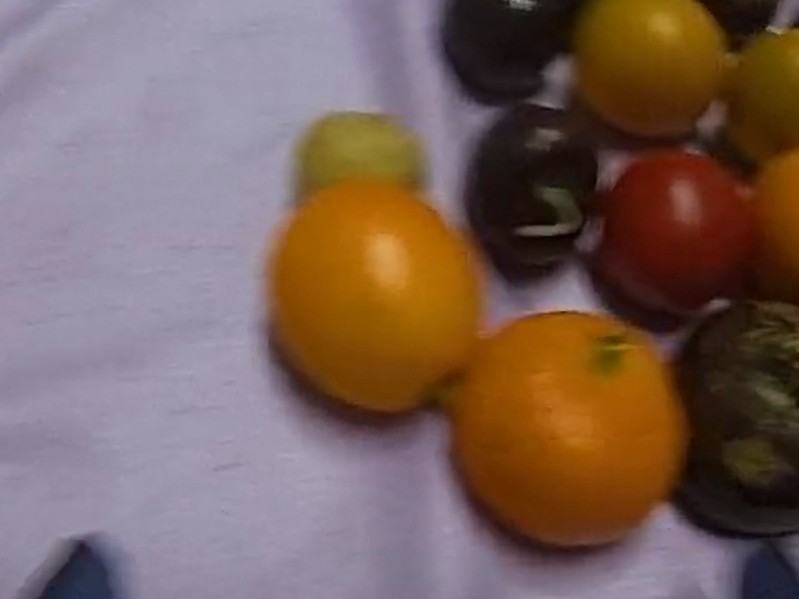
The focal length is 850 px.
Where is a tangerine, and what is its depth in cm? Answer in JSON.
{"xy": [564, 410], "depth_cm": 12.3}
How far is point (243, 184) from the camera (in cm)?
17.4
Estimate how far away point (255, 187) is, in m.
0.175
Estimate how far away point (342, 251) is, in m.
0.136
